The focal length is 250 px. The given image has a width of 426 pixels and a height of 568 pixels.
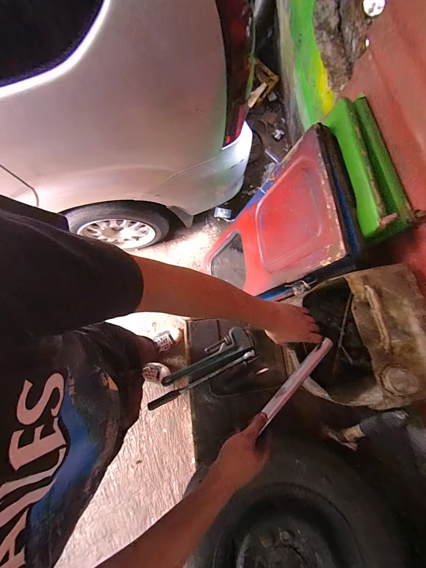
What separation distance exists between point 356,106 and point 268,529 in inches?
41.19

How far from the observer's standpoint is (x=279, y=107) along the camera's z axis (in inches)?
68.40

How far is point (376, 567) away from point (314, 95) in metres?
1.605

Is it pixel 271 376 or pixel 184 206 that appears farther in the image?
pixel 184 206

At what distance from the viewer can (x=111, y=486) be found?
126.9 cm

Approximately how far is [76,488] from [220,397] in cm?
47.7

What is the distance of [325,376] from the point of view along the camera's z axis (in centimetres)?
76.7

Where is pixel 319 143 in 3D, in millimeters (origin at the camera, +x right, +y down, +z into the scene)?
(258, -342, 593)

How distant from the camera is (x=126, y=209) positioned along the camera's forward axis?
1164 mm

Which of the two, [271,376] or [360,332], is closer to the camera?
[360,332]

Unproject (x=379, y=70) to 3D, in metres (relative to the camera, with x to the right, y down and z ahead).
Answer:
(0.385, -0.495, 0.558)

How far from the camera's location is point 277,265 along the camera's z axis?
0.782m

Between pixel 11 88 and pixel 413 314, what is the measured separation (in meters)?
1.098

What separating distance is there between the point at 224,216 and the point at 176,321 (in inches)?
29.03

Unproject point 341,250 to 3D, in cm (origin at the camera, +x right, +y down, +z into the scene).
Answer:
(27.7, -7.4, 54.0)

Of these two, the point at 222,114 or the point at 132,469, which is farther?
the point at 132,469

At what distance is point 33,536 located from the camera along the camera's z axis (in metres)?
0.250

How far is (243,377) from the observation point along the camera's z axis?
775mm

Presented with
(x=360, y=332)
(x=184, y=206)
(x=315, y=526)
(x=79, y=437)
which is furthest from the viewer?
(x=184, y=206)

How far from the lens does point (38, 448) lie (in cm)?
22.2

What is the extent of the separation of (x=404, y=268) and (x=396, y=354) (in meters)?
0.188

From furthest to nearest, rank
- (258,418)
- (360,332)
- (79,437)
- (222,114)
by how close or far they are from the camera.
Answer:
(222,114)
(360,332)
(258,418)
(79,437)

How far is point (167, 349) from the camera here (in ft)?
4.468
